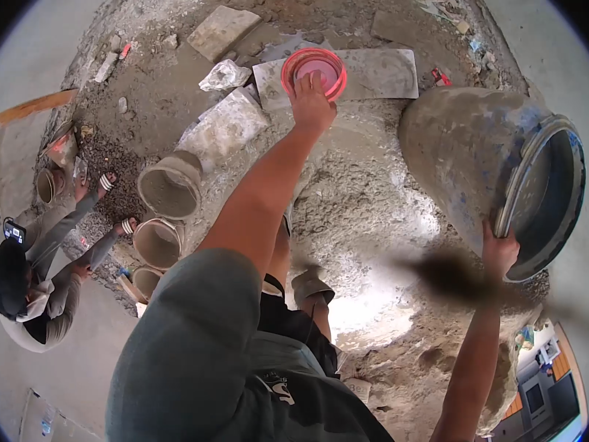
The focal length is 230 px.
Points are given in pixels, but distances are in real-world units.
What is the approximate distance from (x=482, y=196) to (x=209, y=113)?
91.1 centimetres

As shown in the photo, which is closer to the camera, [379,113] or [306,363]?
[306,363]

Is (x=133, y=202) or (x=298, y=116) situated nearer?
(x=298, y=116)

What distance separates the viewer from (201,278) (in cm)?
15.8

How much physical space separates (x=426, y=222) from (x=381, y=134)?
0.587 metres

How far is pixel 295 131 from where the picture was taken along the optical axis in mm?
380

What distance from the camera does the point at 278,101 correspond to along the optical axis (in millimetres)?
771

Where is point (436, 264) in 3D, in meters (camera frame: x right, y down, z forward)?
(0.955, 0.273, 1.288)

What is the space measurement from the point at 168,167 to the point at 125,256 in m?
1.250

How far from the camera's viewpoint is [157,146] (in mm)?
1030

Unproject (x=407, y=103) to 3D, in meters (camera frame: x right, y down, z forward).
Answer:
(0.435, -0.467, 0.717)

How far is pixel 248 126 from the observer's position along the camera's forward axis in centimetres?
81.5

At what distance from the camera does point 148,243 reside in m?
1.053

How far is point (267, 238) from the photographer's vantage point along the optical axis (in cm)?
25.1

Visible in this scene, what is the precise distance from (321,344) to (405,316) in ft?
4.918

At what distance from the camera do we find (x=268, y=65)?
2.272 ft

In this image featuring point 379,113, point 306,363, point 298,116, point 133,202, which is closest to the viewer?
point 306,363

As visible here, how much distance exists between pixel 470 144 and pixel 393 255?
1.028m

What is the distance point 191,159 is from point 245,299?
855mm

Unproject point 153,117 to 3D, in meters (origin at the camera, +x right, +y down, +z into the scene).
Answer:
(-0.729, -0.556, 0.931)

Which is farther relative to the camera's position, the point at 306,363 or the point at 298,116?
the point at 298,116

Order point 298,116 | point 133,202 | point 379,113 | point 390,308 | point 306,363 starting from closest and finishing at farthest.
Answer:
point 306,363 → point 298,116 → point 379,113 → point 133,202 → point 390,308

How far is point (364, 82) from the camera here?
67.9cm
